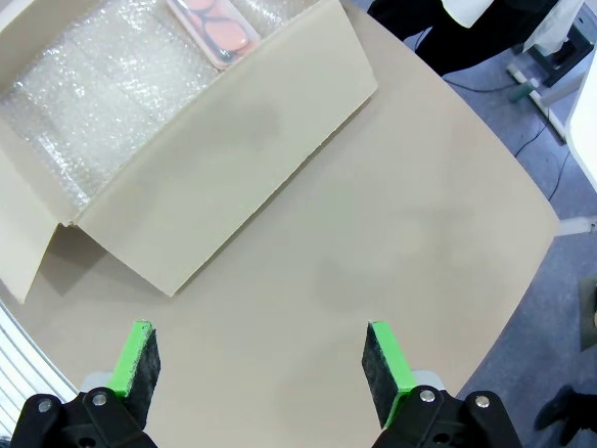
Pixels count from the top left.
Checking the surface at (125, 69) against the surface at (16, 234), the farther from the camera turns out to be the surface at (125, 69).
Between the surface at (554, 417) and the surface at (165, 200), the greater distance from the camera belongs to the surface at (554, 417).
Of the surface at (586, 241) and the surface at (265, 153), the one in front from the camera's view is the surface at (265, 153).
The surface at (31, 429) appears at a camera distance of 6.4 cm.
The estimated distance from the surface at (125, 69) to the surface at (16, 234) is 23.0 cm.
The distance separating the surface at (554, 417) and the surface at (586, 241) is roughly 87.3 cm.
